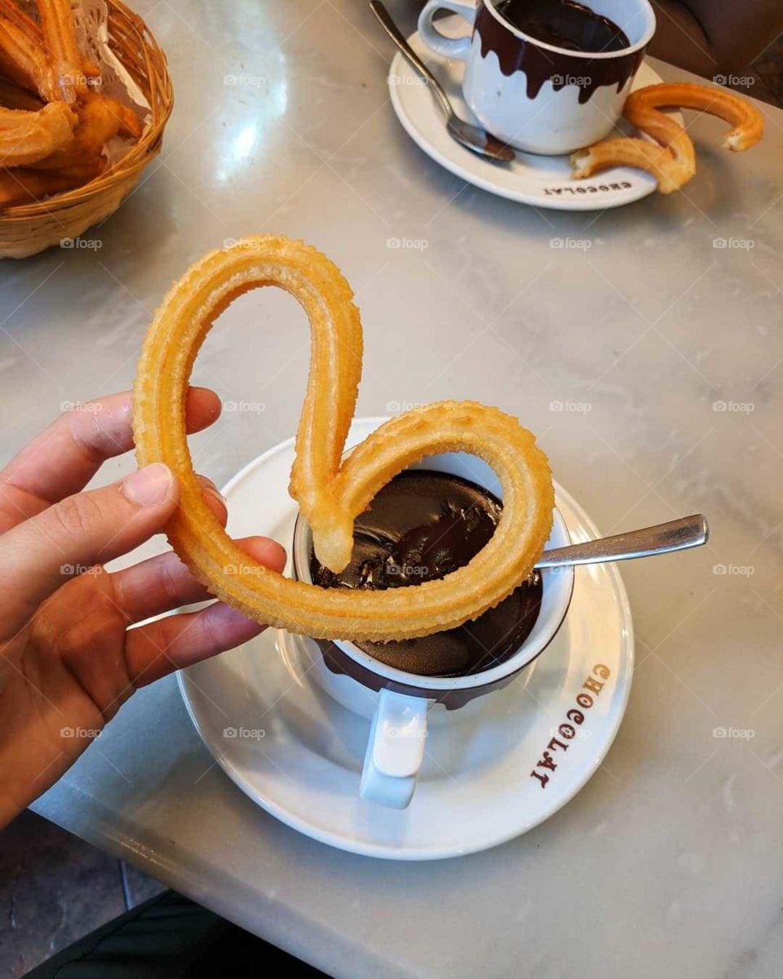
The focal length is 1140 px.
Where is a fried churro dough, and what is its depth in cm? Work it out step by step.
Pixel: (324, 456)
Opposite edges: (162, 303), (488, 606)
Apparent span = √((488 − 162)² + (606 − 303)²) = 445 px
Actual span ≈ 13.4 cm
Distance from the camera = focal length × actual span / apparent span = 1140 × 13.4 / 445 = 34.3 cm
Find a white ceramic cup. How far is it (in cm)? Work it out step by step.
Pixel: (416, 690)
Opposite edges: (360, 793), (554, 511)
Apparent span = √((554 − 360)² + (793 − 511)²) = 342 px
Actual span ≈ 10.1 cm
Distance from the camera = focal length × actual span / apparent span = 1140 × 10.1 / 342 = 33.7 cm
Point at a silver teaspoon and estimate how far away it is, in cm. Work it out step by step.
Pixel: (633, 542)
Opposite edges: (535, 566), (708, 529)
Apparent span = √((708 − 535)² + (566 − 529)²) = 177 px
Actual span ≈ 5.5 cm
Distance from the camera = focal length × actual span / apparent span = 1140 × 5.5 / 177 = 35.4 cm
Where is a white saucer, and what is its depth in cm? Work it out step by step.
Pixel: (461, 744)
Opposite edges: (183, 693), (613, 733)
Apparent span = √((613 − 183)² + (733 − 693)²) = 432 px
Actual span ≈ 14.1 cm
Distance from the camera = focal length × actual span / apparent span = 1140 × 14.1 / 432 = 37.2 cm
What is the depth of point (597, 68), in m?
0.491
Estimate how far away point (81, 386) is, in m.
0.467
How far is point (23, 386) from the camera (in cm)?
46.6
